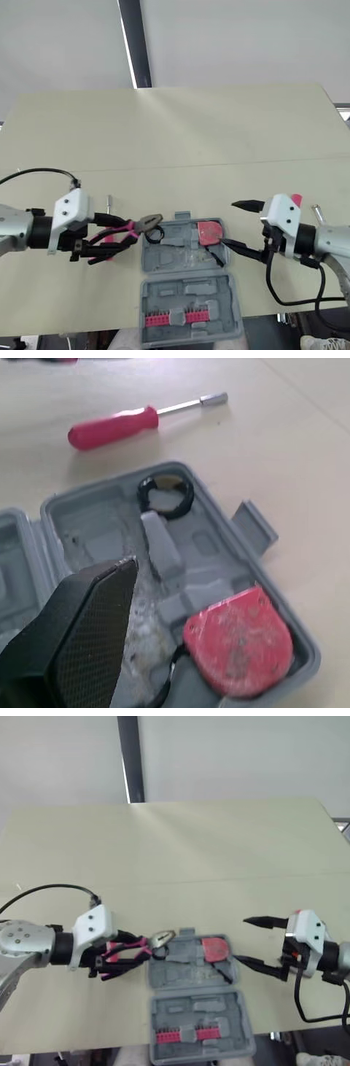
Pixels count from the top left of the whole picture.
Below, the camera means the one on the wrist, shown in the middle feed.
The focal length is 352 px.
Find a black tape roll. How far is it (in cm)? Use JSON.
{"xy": [165, 493], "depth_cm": 28.9}
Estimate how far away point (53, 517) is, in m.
0.259
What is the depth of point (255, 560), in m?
0.240
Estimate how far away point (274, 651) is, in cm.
20.0
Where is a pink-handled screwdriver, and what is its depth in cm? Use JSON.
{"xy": [115, 426], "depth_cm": 33.3}
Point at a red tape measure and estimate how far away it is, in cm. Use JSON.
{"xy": [237, 643], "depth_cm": 20.3}
